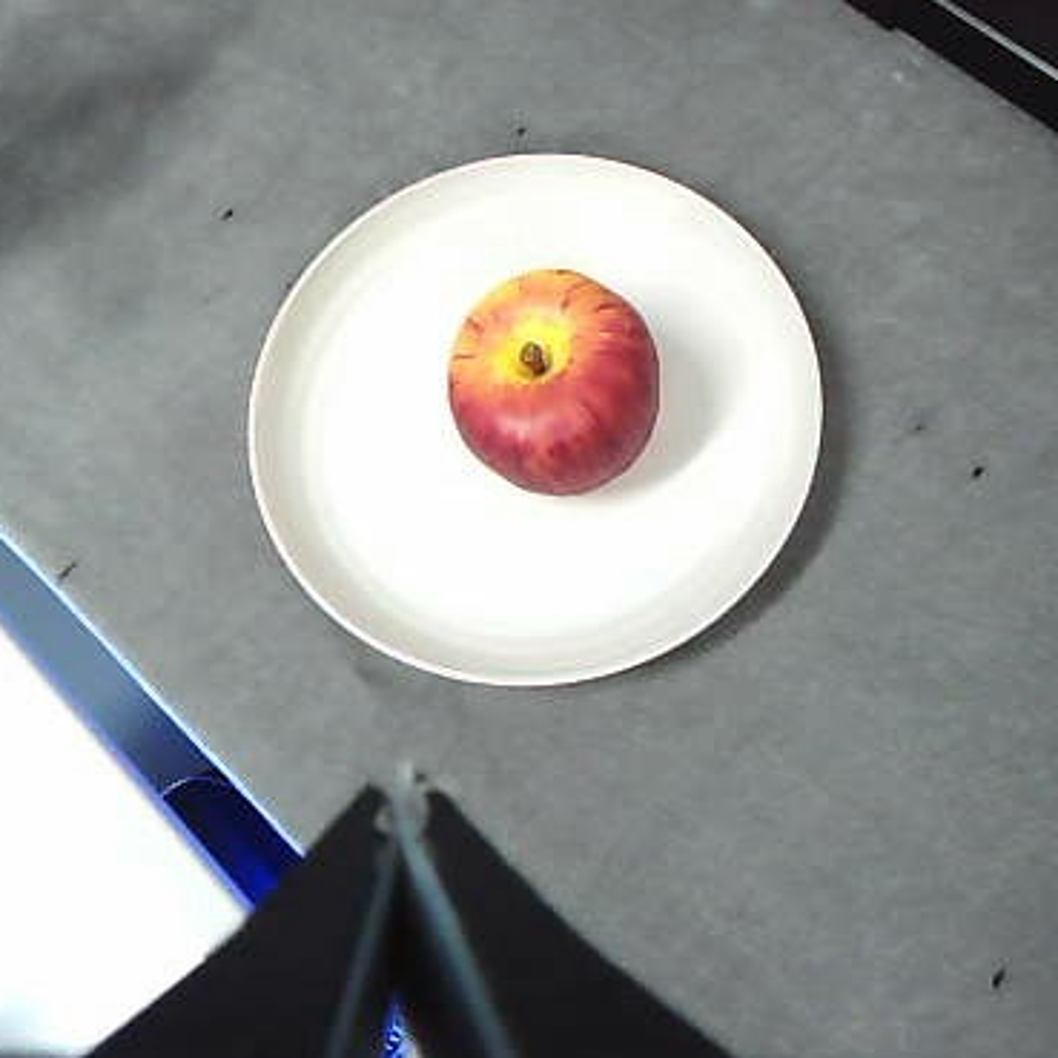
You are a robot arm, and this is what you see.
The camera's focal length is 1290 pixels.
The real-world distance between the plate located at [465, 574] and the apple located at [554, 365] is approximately 0.085 m.
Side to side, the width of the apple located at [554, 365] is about 0.068 m.
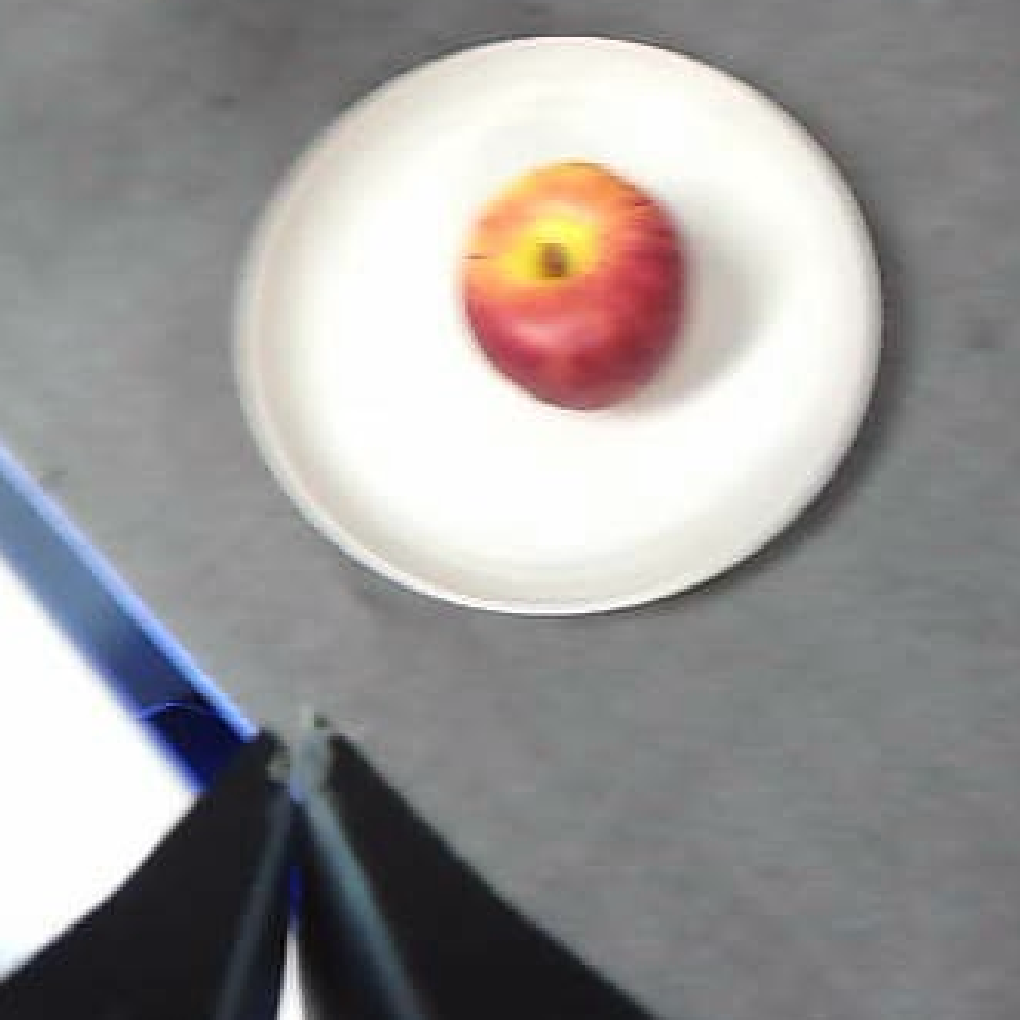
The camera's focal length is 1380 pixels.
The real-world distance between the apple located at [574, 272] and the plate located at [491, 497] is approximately 0.083 m.
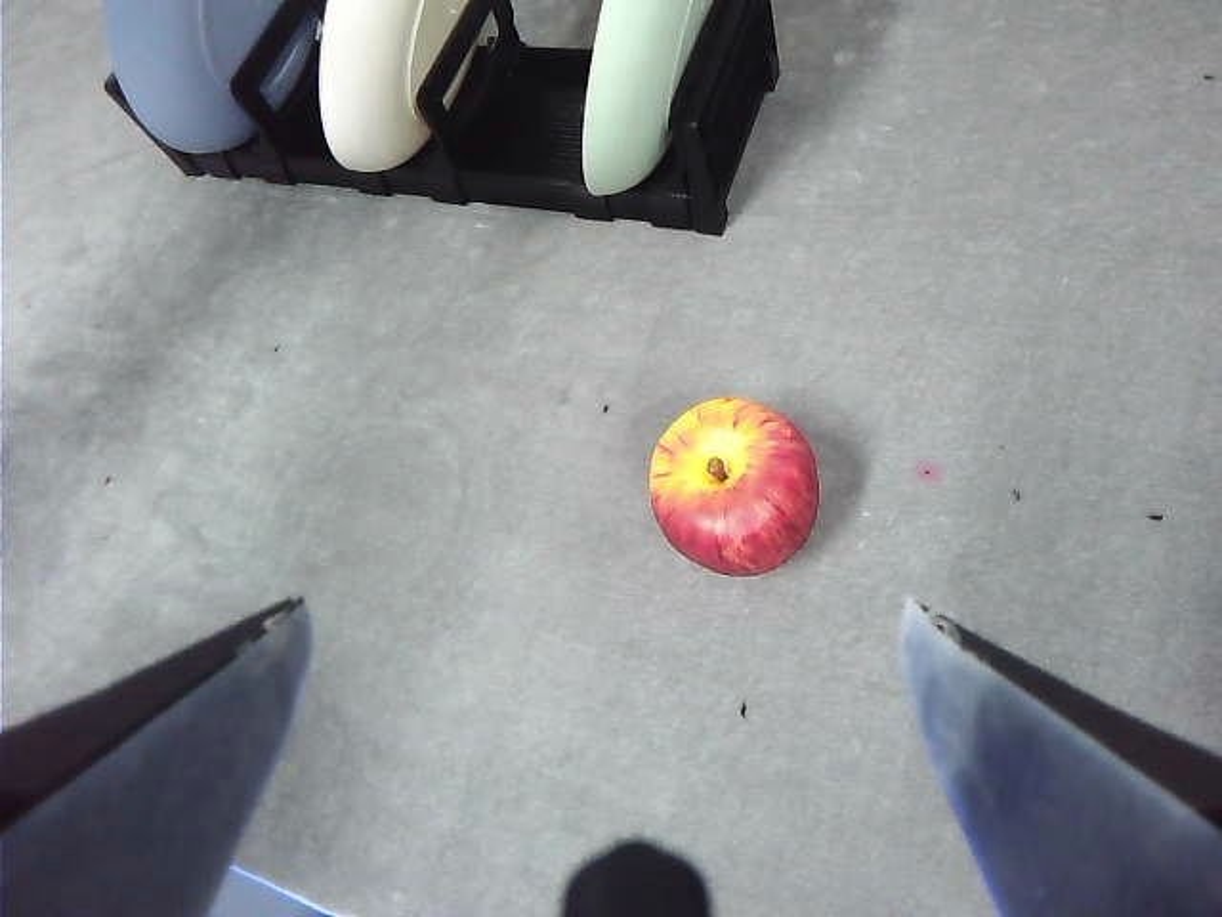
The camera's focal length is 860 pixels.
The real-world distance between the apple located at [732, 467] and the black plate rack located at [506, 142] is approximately 0.297 m.
